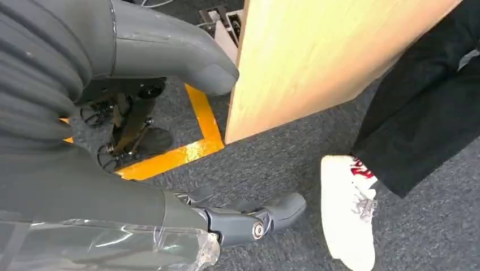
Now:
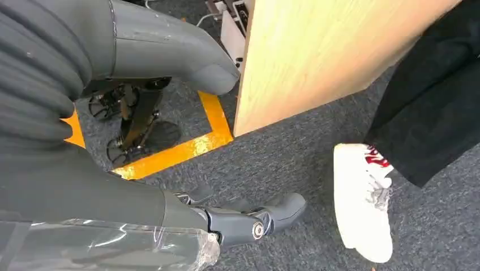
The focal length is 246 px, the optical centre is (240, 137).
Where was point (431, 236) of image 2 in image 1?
[414, 242]
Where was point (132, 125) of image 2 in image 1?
[124, 131]
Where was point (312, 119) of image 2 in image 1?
[302, 128]
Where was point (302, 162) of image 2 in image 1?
[291, 170]
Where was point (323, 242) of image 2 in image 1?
[311, 249]
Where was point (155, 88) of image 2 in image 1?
[148, 96]
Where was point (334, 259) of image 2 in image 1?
[321, 265]
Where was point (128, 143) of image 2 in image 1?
[119, 149]
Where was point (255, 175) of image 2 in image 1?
[245, 182]
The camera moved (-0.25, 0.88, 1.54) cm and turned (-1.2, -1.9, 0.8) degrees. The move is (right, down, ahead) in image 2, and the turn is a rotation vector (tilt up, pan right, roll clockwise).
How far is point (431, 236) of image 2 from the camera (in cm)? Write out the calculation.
Match in image 1: (414, 242)
Lens distortion: small
Without the rotation = (414, 242) rotated by (1.2, 1.9, -0.8) degrees = (426, 236)
Disparity in x = 426 - 431 = -5 px, too small to triangulate
Depth by eye: about 83.1 cm
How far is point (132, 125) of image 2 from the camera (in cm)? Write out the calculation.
Match in image 1: (124, 131)
Lens distortion: small
Without the rotation = (124, 131) rotated by (1.2, 1.9, -0.8) degrees = (134, 128)
Disparity in y = 128 - 125 = 3 px, too small to triangulate
Depth by eye: about 61.3 cm
